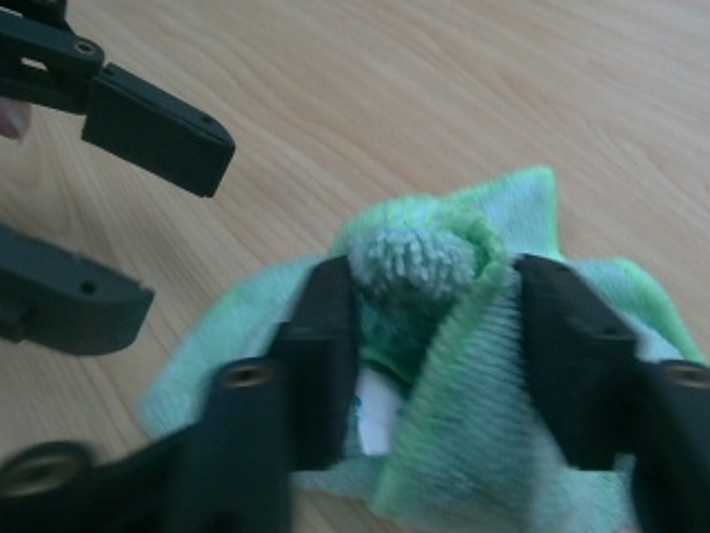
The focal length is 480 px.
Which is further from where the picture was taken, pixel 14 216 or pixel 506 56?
pixel 506 56

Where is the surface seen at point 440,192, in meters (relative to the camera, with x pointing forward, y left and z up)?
(0.216, -0.039, 0.034)

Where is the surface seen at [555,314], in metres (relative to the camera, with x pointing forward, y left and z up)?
(0.080, -0.034, -0.008)

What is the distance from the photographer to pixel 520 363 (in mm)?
91

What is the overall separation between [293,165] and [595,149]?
14.8cm

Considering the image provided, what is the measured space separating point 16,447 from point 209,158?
106 mm

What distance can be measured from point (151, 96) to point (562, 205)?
165mm

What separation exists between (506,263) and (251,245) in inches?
5.01

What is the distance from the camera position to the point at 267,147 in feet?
0.792

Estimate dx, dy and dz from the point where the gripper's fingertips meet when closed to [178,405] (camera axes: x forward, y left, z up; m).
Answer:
(0.034, 0.070, -0.032)

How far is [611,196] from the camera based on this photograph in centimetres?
20.9

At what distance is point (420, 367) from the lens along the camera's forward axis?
10.0 cm

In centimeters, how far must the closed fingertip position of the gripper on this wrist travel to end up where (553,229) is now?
9.2

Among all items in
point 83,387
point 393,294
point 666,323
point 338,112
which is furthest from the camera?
point 338,112

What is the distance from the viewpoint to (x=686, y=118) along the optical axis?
0.242 m

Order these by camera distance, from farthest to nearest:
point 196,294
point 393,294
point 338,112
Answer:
point 338,112 > point 196,294 > point 393,294

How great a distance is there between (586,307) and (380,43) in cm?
27.0

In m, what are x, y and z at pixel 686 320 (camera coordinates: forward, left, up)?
(0.167, -0.122, -0.020)

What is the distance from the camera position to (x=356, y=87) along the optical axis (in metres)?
0.272

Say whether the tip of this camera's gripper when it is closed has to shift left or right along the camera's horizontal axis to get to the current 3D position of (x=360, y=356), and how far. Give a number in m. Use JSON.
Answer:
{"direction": "left", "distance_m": 0.017}

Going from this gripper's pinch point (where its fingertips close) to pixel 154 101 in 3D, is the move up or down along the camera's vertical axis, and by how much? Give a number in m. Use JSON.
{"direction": "up", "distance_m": 0.058}

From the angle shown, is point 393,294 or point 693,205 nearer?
point 393,294

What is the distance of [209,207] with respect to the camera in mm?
217

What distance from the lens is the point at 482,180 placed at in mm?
219

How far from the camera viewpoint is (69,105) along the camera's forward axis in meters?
0.152

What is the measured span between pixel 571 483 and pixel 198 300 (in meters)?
0.142
